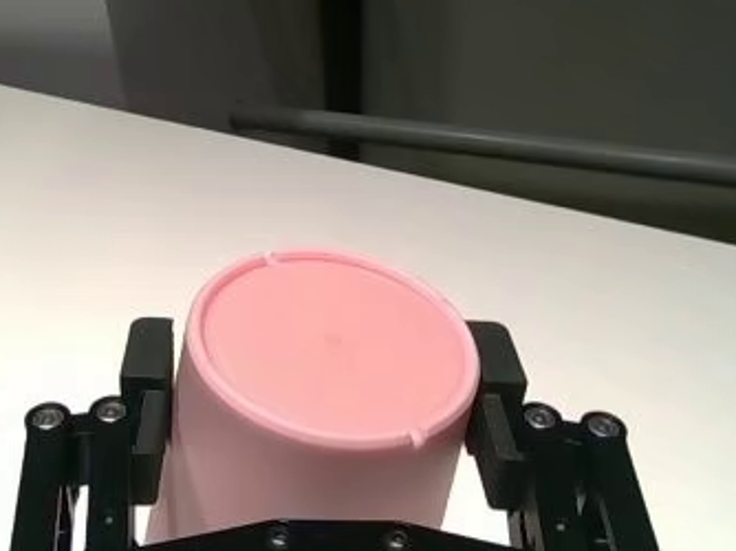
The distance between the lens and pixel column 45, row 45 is 24.6 in.
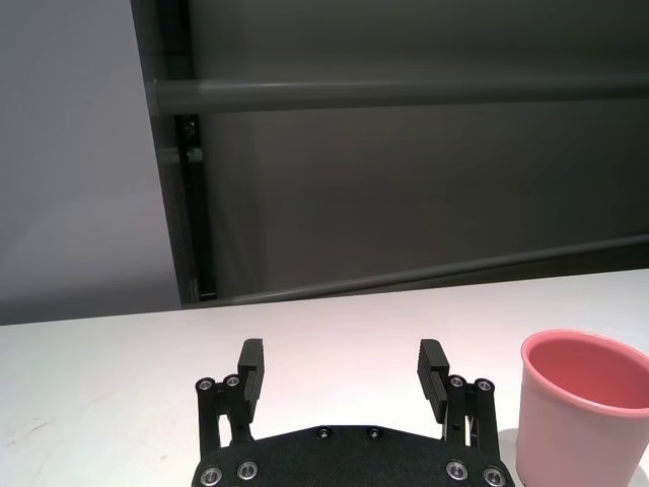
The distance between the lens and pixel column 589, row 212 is 43.7 in.
